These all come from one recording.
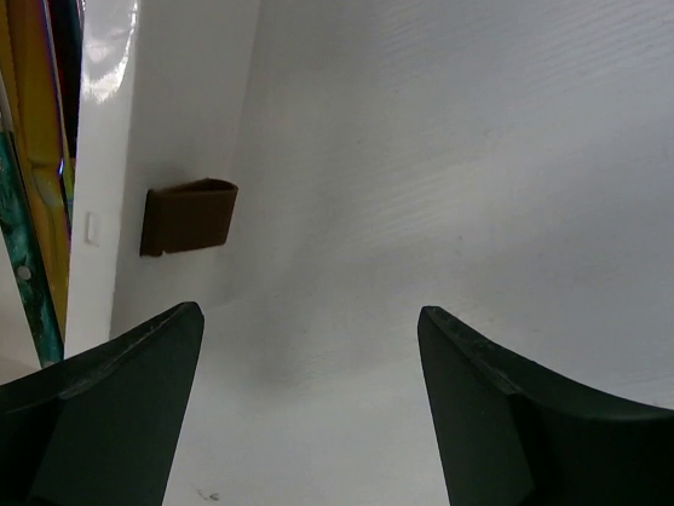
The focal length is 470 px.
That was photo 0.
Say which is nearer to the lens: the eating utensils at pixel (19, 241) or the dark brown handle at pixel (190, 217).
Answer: the dark brown handle
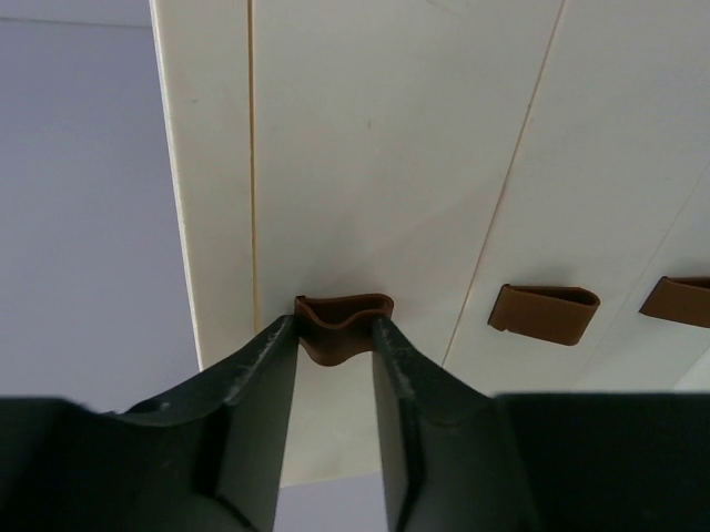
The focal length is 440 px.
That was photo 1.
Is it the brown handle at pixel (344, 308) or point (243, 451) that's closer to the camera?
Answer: point (243, 451)
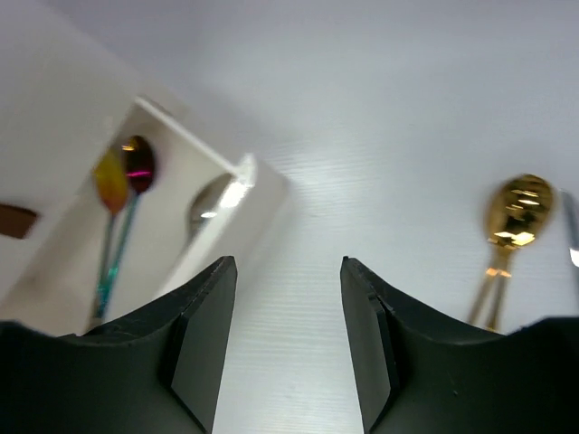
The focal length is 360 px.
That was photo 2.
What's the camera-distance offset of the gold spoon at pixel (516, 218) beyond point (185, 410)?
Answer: approximately 17.2 cm
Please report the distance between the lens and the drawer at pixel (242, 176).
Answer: approximately 24.4 cm
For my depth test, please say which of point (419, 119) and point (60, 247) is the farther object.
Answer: point (60, 247)
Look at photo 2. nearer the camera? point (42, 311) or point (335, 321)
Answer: point (335, 321)
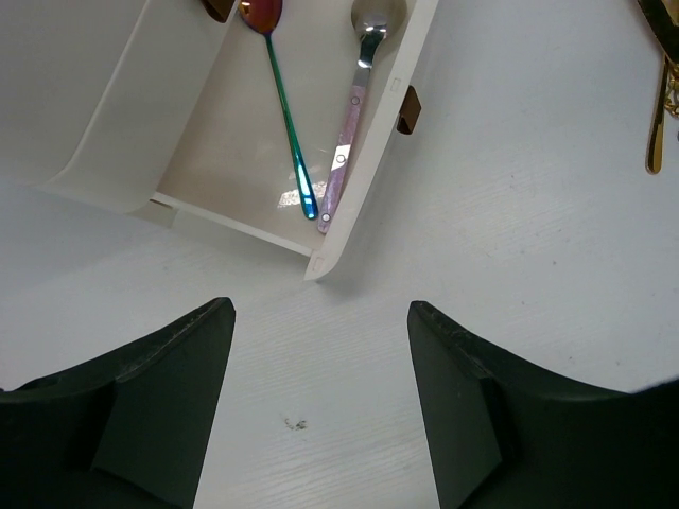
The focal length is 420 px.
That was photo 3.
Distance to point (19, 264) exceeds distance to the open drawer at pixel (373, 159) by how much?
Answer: approximately 9.0 cm
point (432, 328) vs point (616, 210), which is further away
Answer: point (616, 210)
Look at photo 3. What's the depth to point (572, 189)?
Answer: approximately 32.1 cm
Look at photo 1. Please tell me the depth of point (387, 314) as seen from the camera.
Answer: approximately 14.8 cm
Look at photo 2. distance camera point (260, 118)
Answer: approximately 32.9 cm
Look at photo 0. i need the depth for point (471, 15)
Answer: approximately 22.0 cm
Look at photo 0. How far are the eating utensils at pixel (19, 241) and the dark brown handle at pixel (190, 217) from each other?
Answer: approximately 10.1 cm
